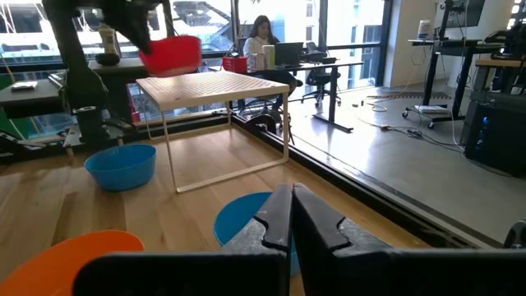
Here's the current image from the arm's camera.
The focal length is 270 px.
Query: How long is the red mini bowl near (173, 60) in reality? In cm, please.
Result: Approx. 9.9 centimetres.
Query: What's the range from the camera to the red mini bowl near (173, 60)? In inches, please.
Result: Approx. 18.2 inches.
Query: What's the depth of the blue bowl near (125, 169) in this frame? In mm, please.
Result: Approx. 438 millimetres.
